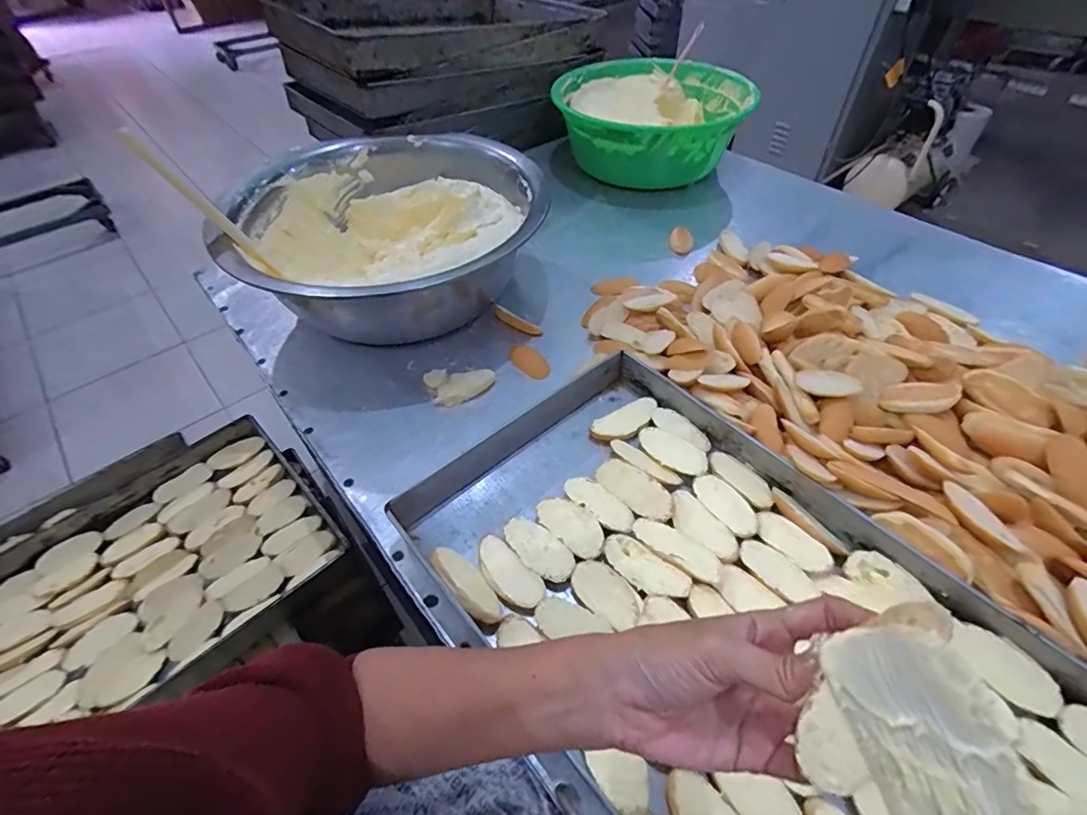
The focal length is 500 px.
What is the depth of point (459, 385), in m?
0.70
